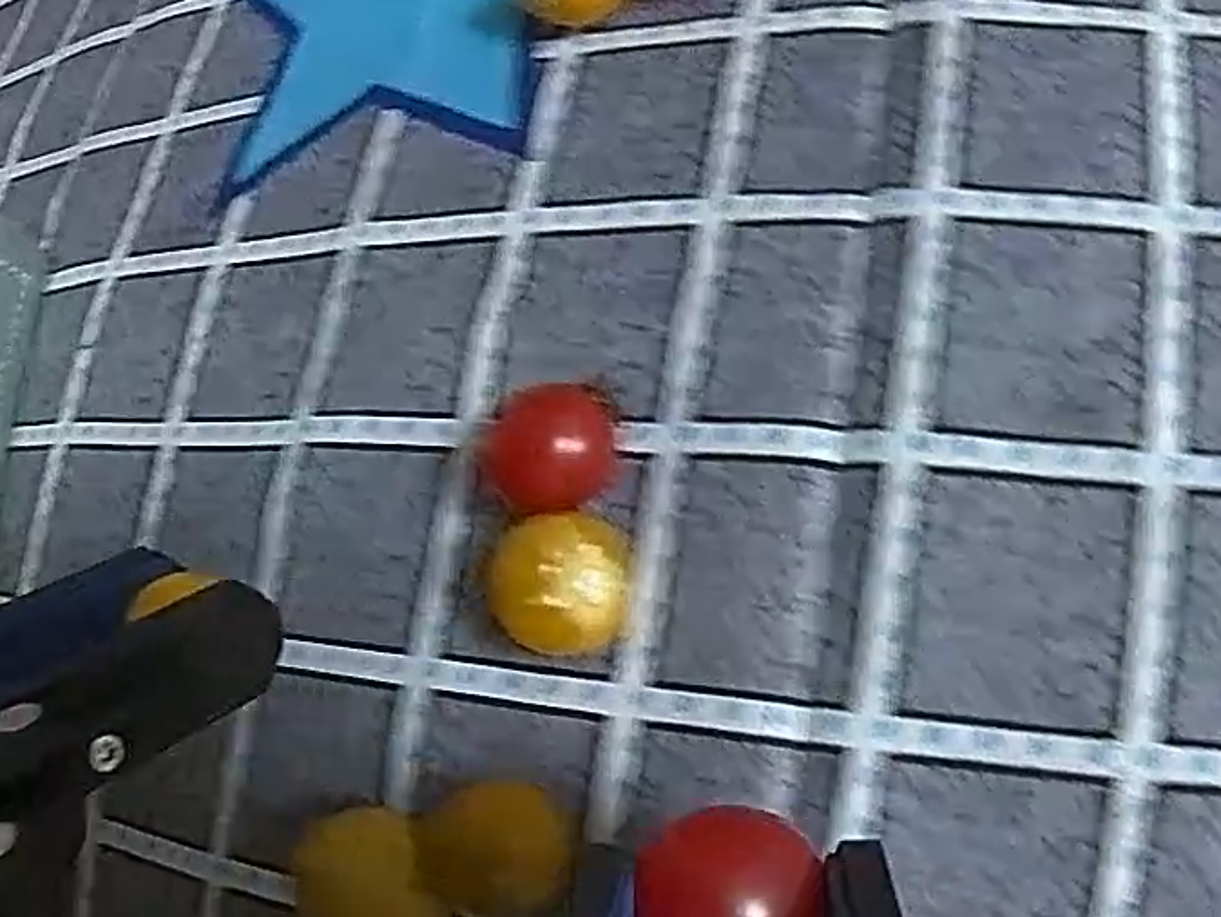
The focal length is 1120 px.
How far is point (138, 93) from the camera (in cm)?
25.6
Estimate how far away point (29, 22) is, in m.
0.29
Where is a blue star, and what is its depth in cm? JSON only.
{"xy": [392, 4], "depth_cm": 22.9}
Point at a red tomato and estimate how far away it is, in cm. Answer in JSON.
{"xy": [553, 437], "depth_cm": 16.9}
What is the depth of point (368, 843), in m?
0.17
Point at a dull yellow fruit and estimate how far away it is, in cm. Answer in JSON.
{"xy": [363, 896], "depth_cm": 16.3}
